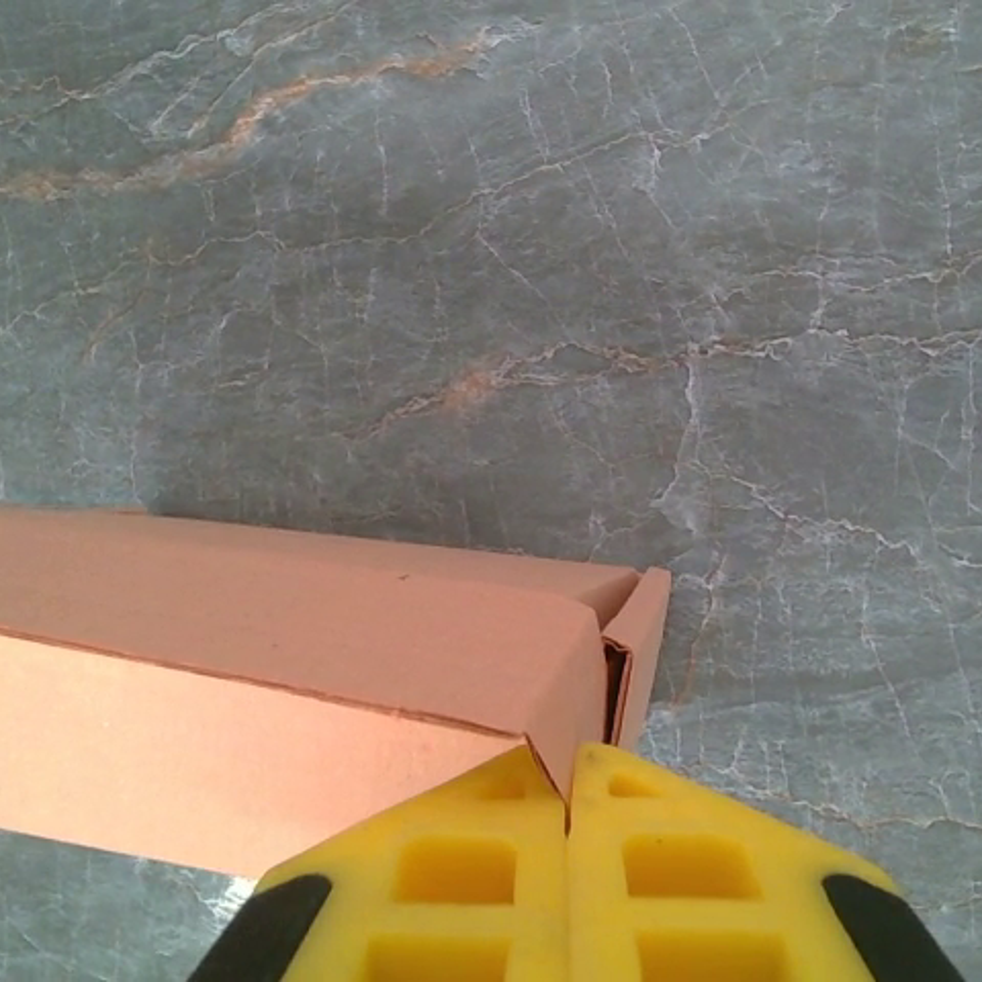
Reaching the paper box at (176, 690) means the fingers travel 0.053 m left, 0.002 m up and 0.014 m forward.
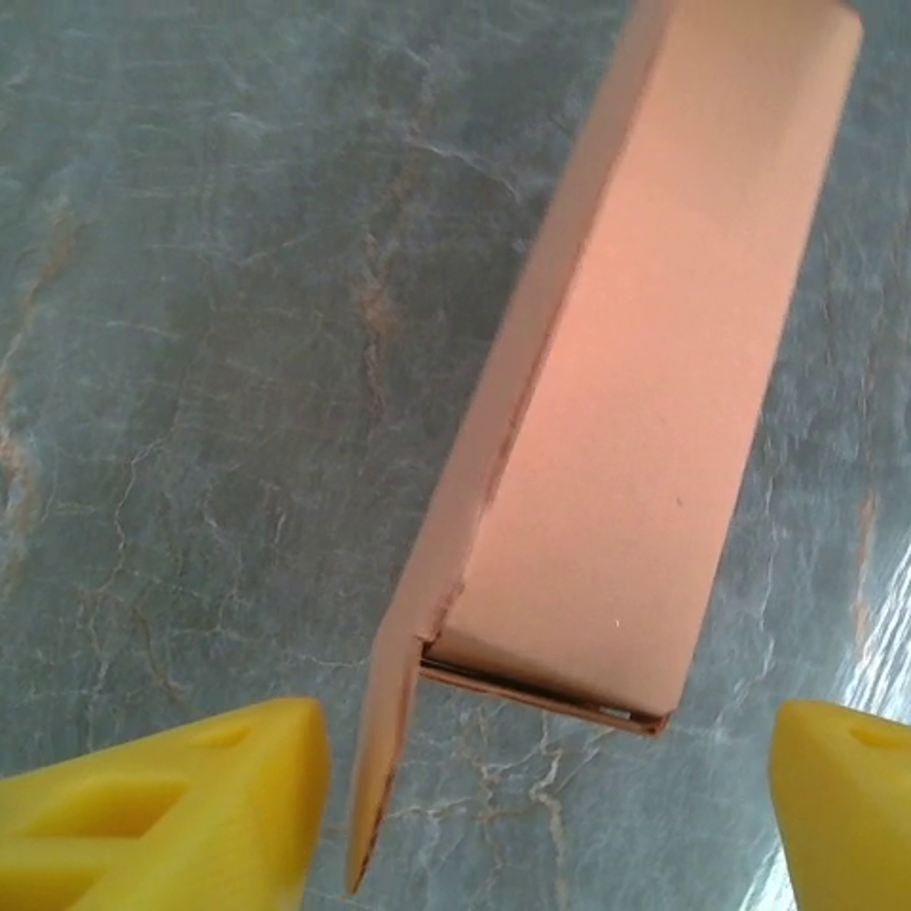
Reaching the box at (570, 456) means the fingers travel 0.003 m right, 0.020 m up and 0.038 m forward.
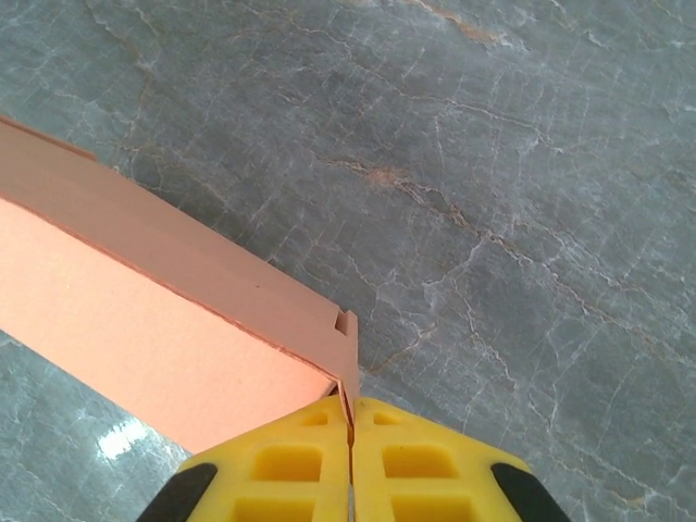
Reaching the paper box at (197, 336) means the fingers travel 0.040 m left, 0.007 m up and 0.019 m forward.
